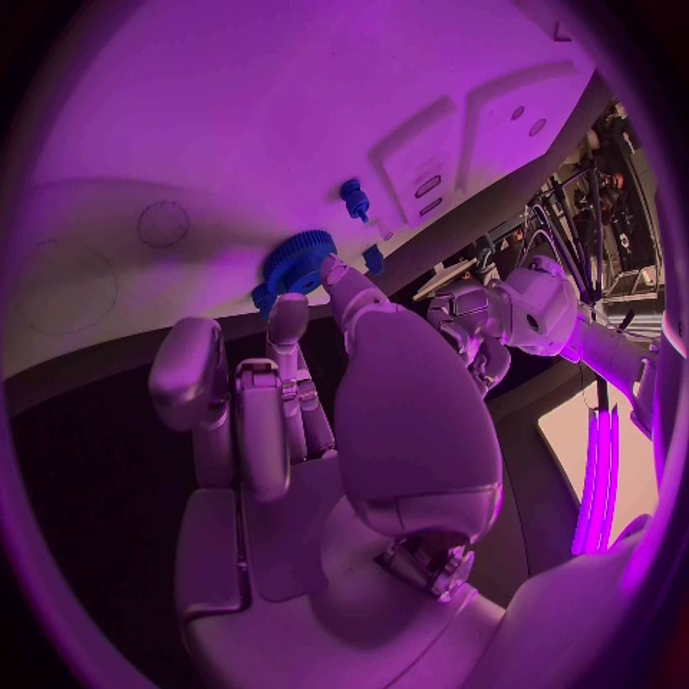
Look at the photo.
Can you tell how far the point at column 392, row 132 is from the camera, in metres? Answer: Its depth is about 0.073 m.
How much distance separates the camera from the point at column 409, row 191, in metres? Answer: I'd say 0.117 m.
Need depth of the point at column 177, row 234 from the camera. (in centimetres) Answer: That's 6.4 cm.
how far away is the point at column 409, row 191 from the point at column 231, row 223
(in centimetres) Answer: Roughly 11.7 cm.
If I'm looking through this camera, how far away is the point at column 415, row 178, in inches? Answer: That's 4.1 in.
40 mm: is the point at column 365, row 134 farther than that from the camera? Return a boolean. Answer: true
